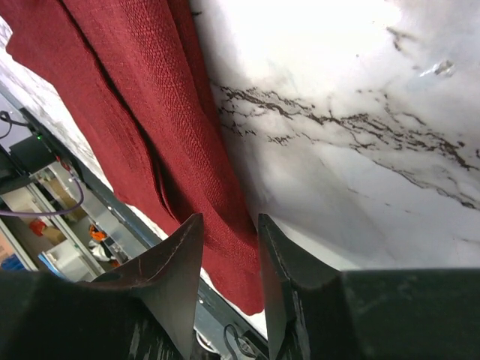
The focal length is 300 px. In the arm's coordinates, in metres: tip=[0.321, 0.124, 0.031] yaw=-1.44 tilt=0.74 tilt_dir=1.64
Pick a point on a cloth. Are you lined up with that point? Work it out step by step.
Cloth: pixel (130, 95)
Spot straight below the gripper: (237, 213)
Error right in the image: about -0.084 m
Error up in the image: about 0.034 m
Image right, in the arm's axes = (cos(yaw), sin(yaw)) = (cos(-1.44), sin(-1.44)) = (0.130, -0.991)
Image up, in the arm's axes = (-sin(yaw), cos(yaw)) = (0.991, 0.130)
Move = error right * image right + error up * image up = -0.084 * (0.130, -0.991) + 0.034 * (0.991, 0.130) = (0.023, 0.088) m
Target = tip + move = (0.321, 0.124) + (0.023, 0.088) = (0.344, 0.212) m
Distance to move = sqrt(0.023^2 + 0.088^2) = 0.091 m
Lined up (within 0.02 m)? 0.091 >= 0.02, so no
